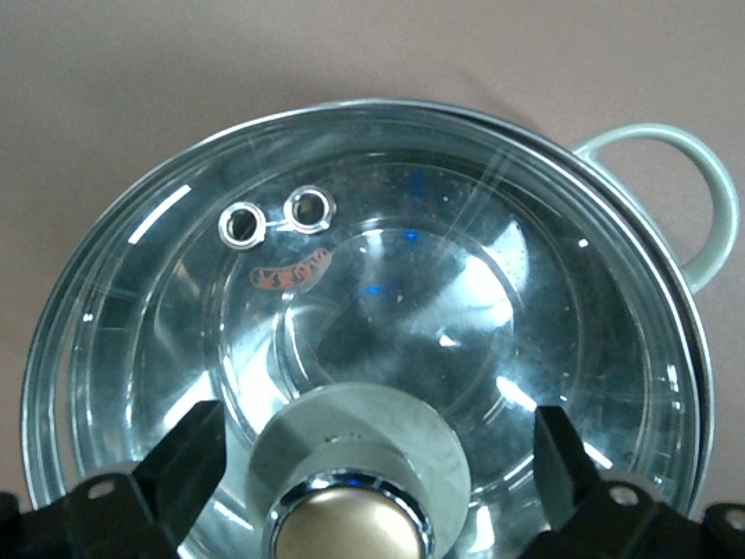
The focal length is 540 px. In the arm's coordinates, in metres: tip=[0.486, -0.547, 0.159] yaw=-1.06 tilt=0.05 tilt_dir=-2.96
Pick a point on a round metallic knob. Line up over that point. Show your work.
Round metallic knob: pixel (346, 523)
Going straight down, the gripper lands at: (380, 435)
Error right in the picture ≈ -0.006 m
Error up in the picture ≈ -0.005 m
Picture right, in the arm's axes = (cos(yaw), sin(yaw)) = (cos(-1.06), sin(-1.06)) = (0.489, -0.872)
Picture up, in the arm's axes = (-sin(yaw), cos(yaw)) = (0.872, 0.489)
Move = error right × picture right + error up × picture up = -0.006 × (0.489, -0.872) + (-0.005) × (0.872, 0.489) = (-0.007, 0.003) m
Target = tip + move = (0.486, -0.547) + (-0.007, 0.003) = (0.479, -0.544) m
Distance to move = √((-0.007)² + 0.003²) = 0.008 m
Lined up already (within 0.02 m)? 0.008 < 0.02, so yes
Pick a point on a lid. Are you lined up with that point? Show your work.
Lid: pixel (359, 210)
Going straight down, the gripper lands at: (380, 435)
Error right in the picture ≈ -0.014 m
Error up in the picture ≈ 0.062 m
Picture right, in the arm's axes = (cos(yaw), sin(yaw)) = (cos(-1.06), sin(-1.06)) = (0.489, -0.872)
Picture up, in the arm's axes = (-sin(yaw), cos(yaw)) = (0.872, 0.489)
Move = error right × picture right + error up × picture up = -0.014 × (0.489, -0.872) + 0.062 × (0.872, 0.489) = (0.047, 0.043) m
Target = tip + move = (0.486, -0.547) + (0.047, 0.043) = (0.533, -0.504) m
Distance to move = √(0.047² + 0.043²) = 0.064 m
Lined up (within 0.02 m)? 0.064 ≥ 0.02, so no
